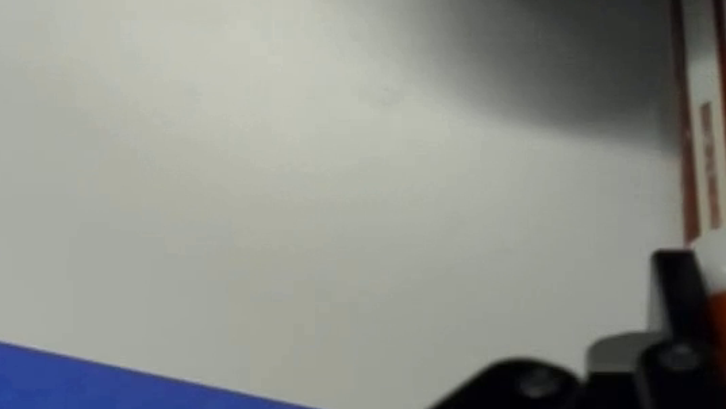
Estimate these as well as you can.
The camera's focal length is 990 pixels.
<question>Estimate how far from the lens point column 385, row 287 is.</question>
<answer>8.2 in</answer>
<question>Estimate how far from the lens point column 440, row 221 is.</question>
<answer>8.3 in</answer>
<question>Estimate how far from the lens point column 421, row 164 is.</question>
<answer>8.4 in</answer>
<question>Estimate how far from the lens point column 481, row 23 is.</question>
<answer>8.7 in</answer>
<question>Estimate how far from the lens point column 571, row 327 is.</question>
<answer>7.9 in</answer>
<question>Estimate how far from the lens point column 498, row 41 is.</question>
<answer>8.6 in</answer>
